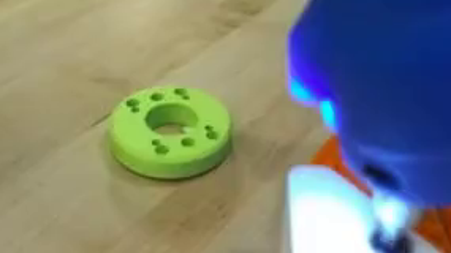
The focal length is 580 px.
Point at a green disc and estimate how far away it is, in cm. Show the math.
Position in the image: (168, 133)
Edges: (109, 132), (230, 132)
Span in the image = 230 - 109 = 121 px
Physical span ≈ 8.4 cm
Distance from the camera = focal length * physical span / span in the image = 580 * 8.4 / 121 = 40.3 cm
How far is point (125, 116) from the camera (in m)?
0.416
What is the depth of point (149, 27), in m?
0.564
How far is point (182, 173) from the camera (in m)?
0.391
